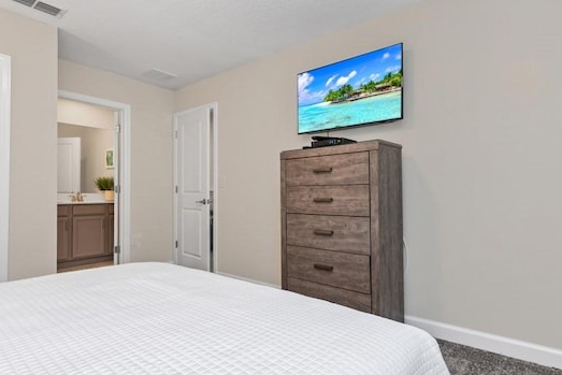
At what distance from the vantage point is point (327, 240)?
232cm

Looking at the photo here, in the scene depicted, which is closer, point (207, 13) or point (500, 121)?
point (500, 121)

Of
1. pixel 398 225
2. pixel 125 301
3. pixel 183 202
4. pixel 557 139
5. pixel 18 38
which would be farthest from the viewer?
pixel 183 202

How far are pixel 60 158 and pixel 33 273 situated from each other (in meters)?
3.13

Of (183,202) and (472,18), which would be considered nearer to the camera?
(472,18)

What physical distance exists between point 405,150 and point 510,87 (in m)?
0.76

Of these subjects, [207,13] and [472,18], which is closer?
[472,18]

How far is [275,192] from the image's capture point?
3.34 meters

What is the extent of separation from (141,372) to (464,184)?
2.18 meters

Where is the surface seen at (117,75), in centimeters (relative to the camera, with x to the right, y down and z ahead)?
(-190, -131, 399)

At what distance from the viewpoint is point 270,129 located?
3.42 meters

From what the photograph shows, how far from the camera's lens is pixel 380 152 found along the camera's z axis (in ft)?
6.96

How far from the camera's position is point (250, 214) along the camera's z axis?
3.60 m

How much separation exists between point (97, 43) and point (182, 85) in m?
1.27

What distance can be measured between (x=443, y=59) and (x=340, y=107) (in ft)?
2.70

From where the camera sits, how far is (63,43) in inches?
126

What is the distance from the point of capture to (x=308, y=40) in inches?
120

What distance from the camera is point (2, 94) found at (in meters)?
2.65

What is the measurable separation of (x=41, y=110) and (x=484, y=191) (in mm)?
3442

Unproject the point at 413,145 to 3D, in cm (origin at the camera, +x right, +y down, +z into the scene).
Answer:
(98, -31, 242)

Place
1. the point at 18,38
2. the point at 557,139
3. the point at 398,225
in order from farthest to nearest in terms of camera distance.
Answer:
1. the point at 18,38
2. the point at 398,225
3. the point at 557,139

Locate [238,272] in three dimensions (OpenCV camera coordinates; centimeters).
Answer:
(-47, 94, 371)

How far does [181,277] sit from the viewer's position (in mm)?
1466
